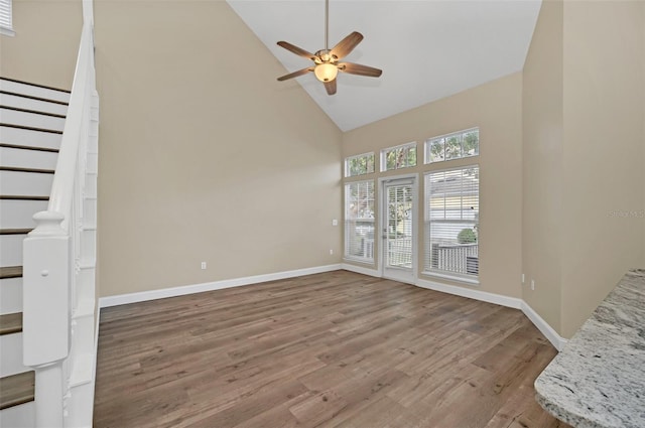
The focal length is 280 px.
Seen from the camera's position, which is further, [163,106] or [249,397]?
[163,106]

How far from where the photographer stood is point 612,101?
2.83 m

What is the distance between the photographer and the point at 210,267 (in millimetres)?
4926

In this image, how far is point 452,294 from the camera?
184 inches

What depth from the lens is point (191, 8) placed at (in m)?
4.76

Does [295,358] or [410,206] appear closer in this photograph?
[295,358]

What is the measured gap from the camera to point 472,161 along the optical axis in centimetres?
449

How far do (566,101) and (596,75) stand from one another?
0.40 m

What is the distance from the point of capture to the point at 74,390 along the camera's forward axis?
4.83 feet

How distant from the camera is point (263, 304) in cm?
418

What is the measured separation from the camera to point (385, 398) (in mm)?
2078

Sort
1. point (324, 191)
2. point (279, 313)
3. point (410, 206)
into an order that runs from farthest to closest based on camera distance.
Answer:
point (324, 191)
point (410, 206)
point (279, 313)

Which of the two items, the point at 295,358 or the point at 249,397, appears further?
the point at 295,358

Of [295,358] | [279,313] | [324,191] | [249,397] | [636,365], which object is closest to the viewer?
[636,365]

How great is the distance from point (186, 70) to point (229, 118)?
98 cm

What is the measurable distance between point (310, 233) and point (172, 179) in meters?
2.97

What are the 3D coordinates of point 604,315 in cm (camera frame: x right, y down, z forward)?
(114, 41, 112)

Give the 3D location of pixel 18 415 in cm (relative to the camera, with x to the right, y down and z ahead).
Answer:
(-125, 83, 114)

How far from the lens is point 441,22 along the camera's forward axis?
12.6ft

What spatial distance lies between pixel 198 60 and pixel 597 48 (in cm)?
543

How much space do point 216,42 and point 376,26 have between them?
9.39ft

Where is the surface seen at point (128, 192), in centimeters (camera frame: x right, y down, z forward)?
(-295, -32, 421)

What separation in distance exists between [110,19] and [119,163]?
2.14 m
